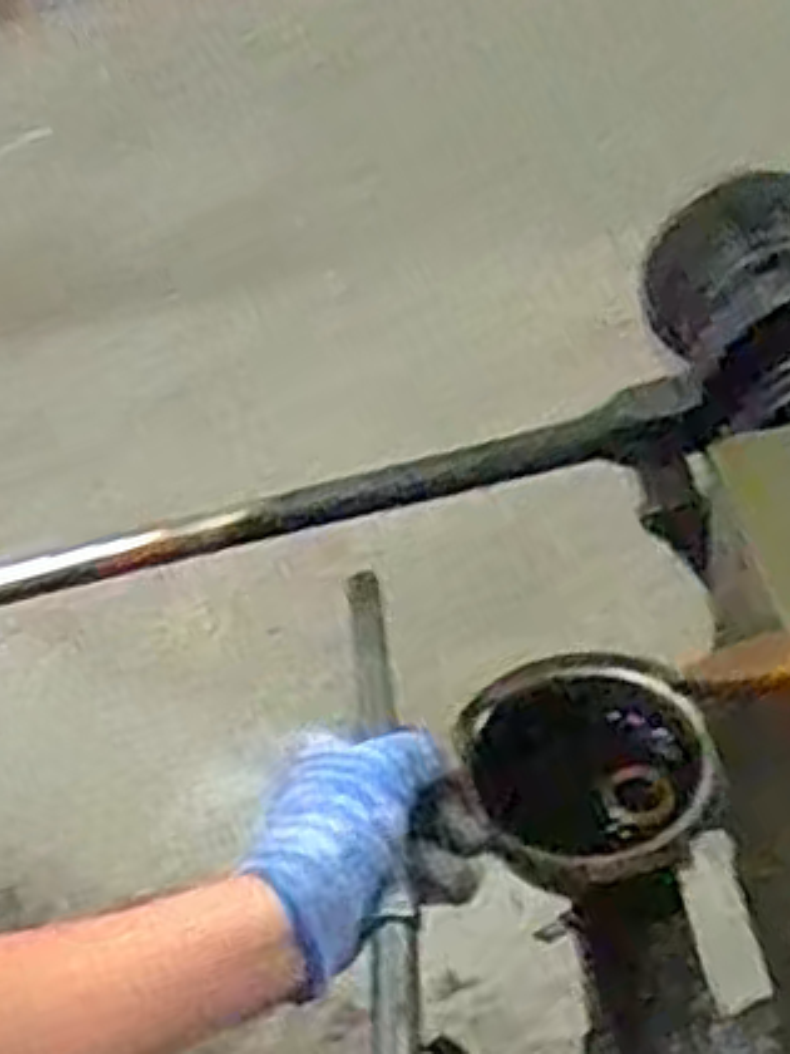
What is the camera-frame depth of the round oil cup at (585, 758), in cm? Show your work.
Edges: (461, 773), (718, 773)
Physical span across the view ~ 12.1 cm
Span in the image = 718 - 461 = 257 px
Focal length ~ 1470 px
Depth = focal length * physical span / span in the image = 1470 * 12.1 / 257 = 69.2 cm
